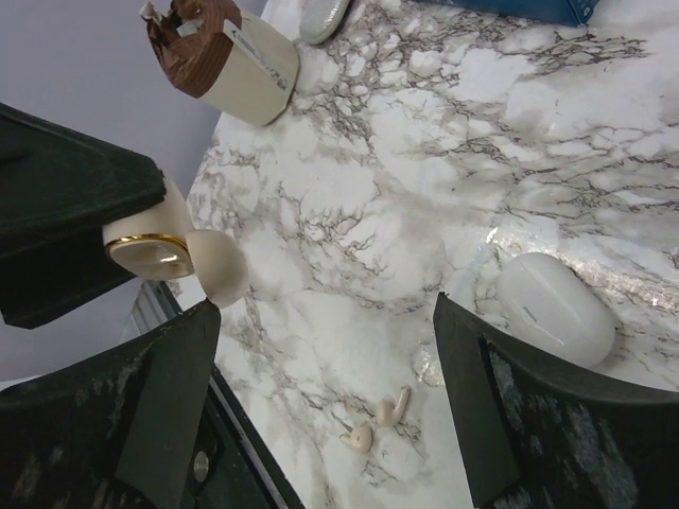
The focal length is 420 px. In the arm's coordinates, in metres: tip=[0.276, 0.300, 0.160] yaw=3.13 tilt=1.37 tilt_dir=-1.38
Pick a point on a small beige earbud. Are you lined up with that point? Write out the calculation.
Small beige earbud: pixel (387, 414)
Going straight down, the gripper lands at: (506, 359)
Offset right in the picture ≈ -0.088 m
Offset up in the picture ≈ -0.026 m
Picture right, in the arm's axes = (cos(yaw), sin(yaw)) = (cos(3.13), sin(3.13)) = (-1.000, 0.012)
Picture up, in the arm's axes = (-sin(yaw), cos(yaw)) = (-0.012, -1.000)
Move = offset right * picture right + offset up * picture up = -0.088 * (-1.000, 0.012) + (-0.026) * (-0.012, -1.000) = (0.088, 0.025) m
New position = tip + move = (0.276, 0.300) + (0.088, 0.025) = (0.364, 0.325) m
Distance to move = sqrt(0.088^2 + 0.025^2) = 0.091 m
Lined up (within 0.02 m)? 0.091 >= 0.02, so no
